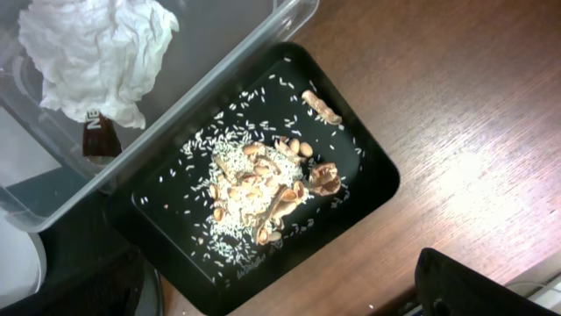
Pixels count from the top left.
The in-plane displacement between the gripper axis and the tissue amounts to 16 centimeters left and 6 centimeters up.
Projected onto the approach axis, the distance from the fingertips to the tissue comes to 18 centimeters.
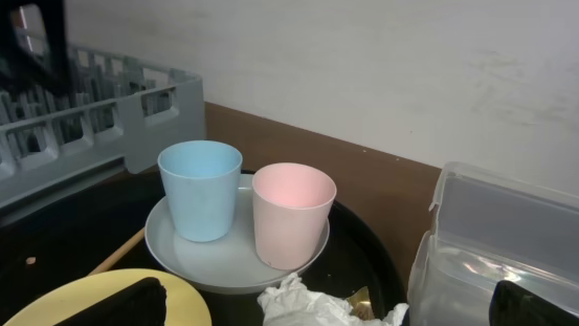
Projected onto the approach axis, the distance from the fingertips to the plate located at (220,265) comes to 19 centimeters.
